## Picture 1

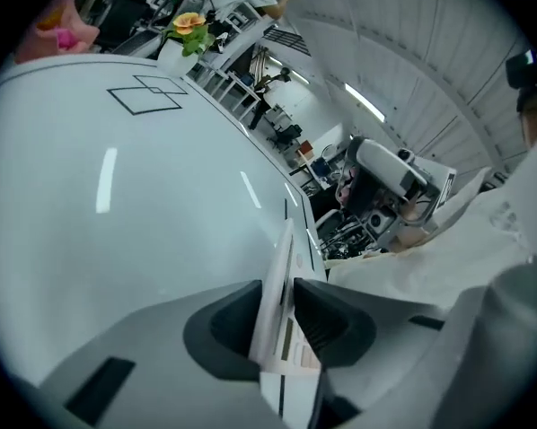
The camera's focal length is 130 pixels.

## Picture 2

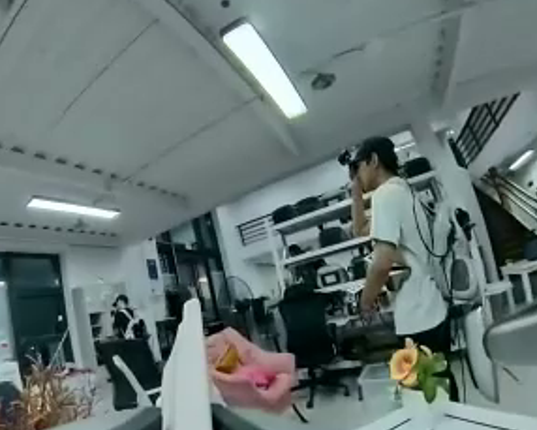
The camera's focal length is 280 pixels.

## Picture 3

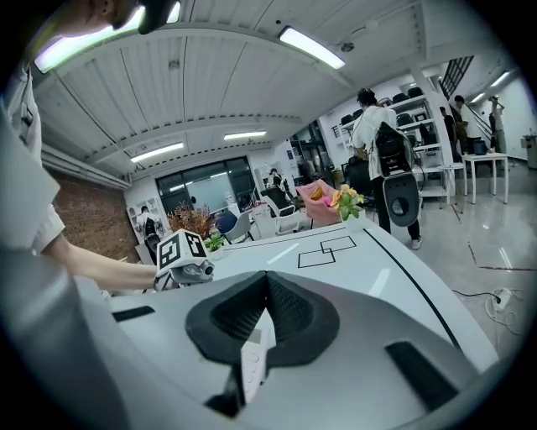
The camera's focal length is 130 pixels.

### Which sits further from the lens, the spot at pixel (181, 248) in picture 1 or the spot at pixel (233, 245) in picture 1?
the spot at pixel (233, 245) in picture 1

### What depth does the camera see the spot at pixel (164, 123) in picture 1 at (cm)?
16.7 centimeters

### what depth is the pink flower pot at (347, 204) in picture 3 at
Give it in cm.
35.3 centimeters

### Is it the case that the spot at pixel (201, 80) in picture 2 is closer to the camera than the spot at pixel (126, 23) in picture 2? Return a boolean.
false

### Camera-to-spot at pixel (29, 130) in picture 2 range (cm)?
193.5 centimeters

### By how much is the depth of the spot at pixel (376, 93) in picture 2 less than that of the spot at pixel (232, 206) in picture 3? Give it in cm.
102.6 centimeters

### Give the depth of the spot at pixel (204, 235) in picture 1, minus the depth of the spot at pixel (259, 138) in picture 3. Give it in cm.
-421.1 centimeters

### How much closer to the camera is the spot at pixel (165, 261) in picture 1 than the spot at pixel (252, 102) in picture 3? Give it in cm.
220.0 centimeters

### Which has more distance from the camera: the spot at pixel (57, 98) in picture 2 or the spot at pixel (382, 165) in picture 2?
the spot at pixel (57, 98) in picture 2

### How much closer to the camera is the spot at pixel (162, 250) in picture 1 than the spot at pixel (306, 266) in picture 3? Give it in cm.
21.8 centimeters

